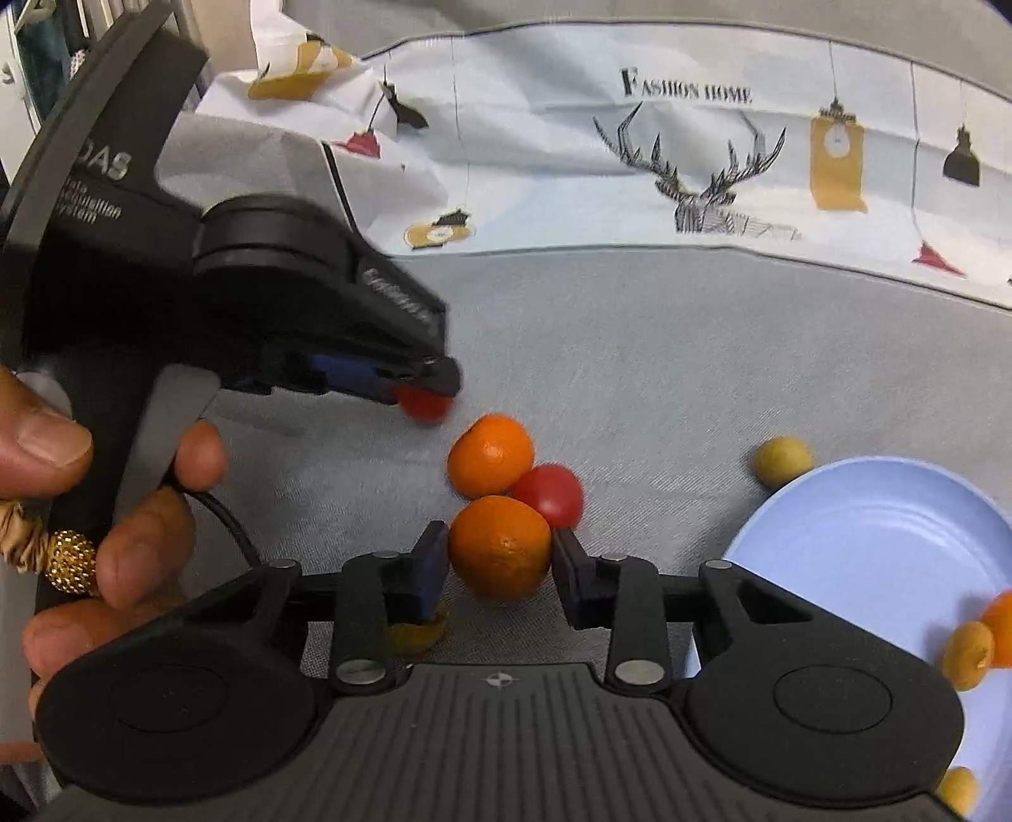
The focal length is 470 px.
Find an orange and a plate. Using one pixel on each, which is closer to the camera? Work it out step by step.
Orange: at (500, 540), depth: about 12.8 cm
Plate: at (897, 546), depth: about 15.1 cm
Compare the depths: 12.8 < 15.1
Closer: orange
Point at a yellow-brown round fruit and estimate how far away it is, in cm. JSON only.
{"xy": [782, 460], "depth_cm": 19.0}
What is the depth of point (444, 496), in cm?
21.9
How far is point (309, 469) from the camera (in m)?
0.238
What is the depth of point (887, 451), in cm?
19.1
